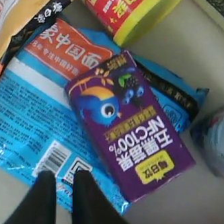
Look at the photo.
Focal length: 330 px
The jaws are nearer to one of the blue bag @ (26, 132) and the purple box @ (128, 123), namely the purple box.
